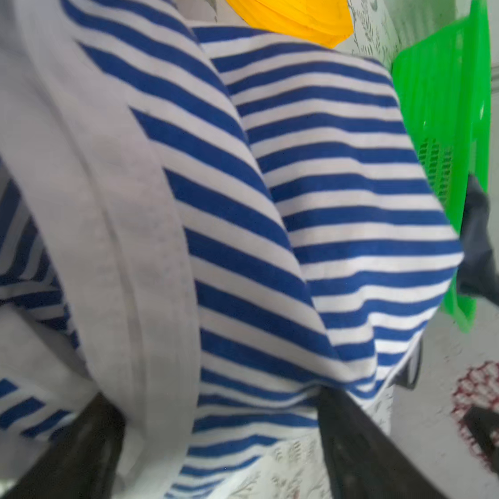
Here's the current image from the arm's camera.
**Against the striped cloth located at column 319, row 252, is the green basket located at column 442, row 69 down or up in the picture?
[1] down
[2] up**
2

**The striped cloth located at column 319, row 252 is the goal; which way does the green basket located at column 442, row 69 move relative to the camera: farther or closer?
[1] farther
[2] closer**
2

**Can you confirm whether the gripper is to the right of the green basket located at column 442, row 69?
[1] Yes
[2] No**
2

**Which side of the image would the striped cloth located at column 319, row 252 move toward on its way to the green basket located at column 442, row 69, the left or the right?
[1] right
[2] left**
1

